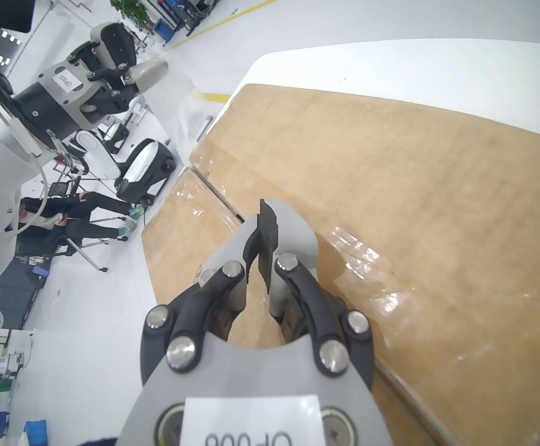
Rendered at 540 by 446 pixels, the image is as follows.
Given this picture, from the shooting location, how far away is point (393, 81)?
0.296 m

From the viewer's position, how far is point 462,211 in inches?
2.97

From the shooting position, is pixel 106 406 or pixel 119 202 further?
pixel 119 202

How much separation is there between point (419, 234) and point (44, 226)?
248.9cm

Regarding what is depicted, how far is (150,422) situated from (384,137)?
0.147 meters

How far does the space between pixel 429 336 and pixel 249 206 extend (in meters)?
0.122

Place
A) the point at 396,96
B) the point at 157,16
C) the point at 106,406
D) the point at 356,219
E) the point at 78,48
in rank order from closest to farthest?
the point at 356,219 < the point at 78,48 < the point at 396,96 < the point at 106,406 < the point at 157,16

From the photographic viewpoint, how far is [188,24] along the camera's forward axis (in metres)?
3.824

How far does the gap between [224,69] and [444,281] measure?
111.69 inches

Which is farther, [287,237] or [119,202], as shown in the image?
[119,202]

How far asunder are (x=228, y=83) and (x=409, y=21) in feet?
5.220

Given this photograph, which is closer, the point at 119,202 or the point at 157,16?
the point at 119,202

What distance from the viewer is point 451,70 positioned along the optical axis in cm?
24.6

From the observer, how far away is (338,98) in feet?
0.456

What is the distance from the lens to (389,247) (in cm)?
8.7

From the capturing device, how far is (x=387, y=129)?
0.358 feet

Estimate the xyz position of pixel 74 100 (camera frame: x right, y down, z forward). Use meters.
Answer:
(-0.184, -0.117, 0.186)

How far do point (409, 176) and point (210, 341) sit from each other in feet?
0.357

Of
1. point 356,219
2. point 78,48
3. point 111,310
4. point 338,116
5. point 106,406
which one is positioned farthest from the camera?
point 111,310

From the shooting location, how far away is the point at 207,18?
367.0 centimetres

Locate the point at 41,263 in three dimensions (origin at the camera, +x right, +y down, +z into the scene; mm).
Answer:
(-4233, 868, 3674)

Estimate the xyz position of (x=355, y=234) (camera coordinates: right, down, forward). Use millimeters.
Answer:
(46, 8, 99)

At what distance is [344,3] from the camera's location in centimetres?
139.0
